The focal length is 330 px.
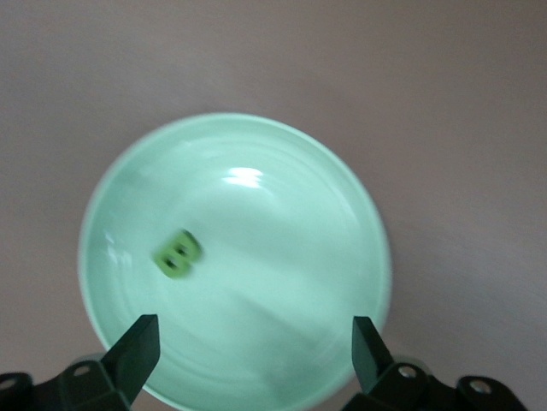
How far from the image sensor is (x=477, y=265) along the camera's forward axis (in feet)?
0.73

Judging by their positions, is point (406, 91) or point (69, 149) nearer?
point (406, 91)

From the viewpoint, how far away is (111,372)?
111mm

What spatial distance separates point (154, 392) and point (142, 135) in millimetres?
176

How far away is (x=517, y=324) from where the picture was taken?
8.75 inches

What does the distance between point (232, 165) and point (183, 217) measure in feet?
0.16

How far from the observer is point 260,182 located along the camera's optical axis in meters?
0.23

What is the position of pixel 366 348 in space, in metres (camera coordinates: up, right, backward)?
(-0.053, 0.034, -0.124)

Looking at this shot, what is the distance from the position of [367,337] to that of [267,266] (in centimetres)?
11.1

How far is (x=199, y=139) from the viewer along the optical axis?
216 millimetres

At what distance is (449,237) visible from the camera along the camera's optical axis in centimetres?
22.1

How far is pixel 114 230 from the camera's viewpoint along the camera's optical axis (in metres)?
0.23

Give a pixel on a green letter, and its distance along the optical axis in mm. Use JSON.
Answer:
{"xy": [178, 253], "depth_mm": 228}

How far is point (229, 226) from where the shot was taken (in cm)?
23.0

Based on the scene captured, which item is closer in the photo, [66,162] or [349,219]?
[349,219]

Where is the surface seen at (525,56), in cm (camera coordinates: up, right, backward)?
(9.7, 15.7, -20.8)

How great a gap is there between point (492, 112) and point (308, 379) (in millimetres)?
212
